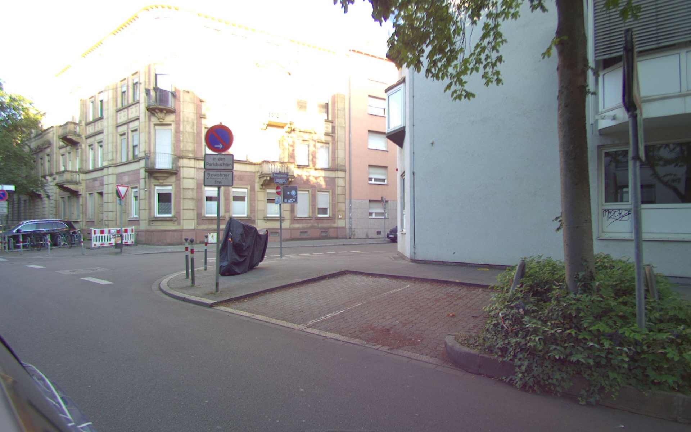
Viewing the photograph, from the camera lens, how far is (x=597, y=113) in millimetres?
8385

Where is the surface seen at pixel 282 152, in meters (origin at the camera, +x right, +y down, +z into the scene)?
(-3.96, -4.18, 24.63)

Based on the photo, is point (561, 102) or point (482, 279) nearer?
point (561, 102)

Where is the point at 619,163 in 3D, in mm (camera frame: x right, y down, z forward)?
(8741, -1558, 11222)

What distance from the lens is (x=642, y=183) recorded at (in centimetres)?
321

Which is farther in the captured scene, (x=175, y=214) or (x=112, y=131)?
(x=112, y=131)

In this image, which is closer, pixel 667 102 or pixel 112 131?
pixel 667 102

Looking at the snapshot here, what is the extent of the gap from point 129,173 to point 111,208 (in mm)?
3182

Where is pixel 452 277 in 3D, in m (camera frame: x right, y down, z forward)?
(2.64, 1.43, 8.43)

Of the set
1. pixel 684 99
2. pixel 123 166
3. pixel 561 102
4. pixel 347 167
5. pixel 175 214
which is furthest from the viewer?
pixel 347 167

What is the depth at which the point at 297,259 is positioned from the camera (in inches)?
541

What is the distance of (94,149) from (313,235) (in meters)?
17.3

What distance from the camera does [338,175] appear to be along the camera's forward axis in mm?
26942

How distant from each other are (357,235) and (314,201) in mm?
4481

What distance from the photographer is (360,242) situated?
85.1 ft

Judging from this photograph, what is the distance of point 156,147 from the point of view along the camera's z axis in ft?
70.1

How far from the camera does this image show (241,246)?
32.2 ft

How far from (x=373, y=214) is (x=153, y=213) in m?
15.7

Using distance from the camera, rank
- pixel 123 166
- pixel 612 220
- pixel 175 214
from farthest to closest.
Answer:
pixel 123 166 → pixel 175 214 → pixel 612 220

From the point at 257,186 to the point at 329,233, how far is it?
20.7 ft

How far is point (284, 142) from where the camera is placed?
24.7 m

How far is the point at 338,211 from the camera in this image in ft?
88.1

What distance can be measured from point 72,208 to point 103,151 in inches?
269
